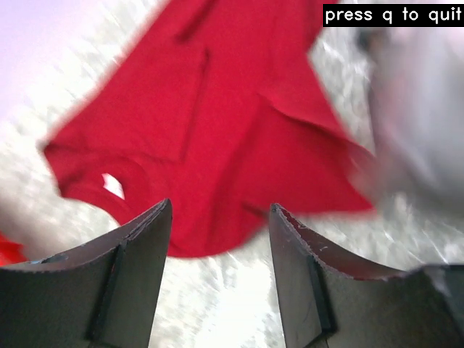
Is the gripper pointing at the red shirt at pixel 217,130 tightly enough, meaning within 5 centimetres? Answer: no
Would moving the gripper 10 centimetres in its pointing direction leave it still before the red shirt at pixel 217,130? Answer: yes
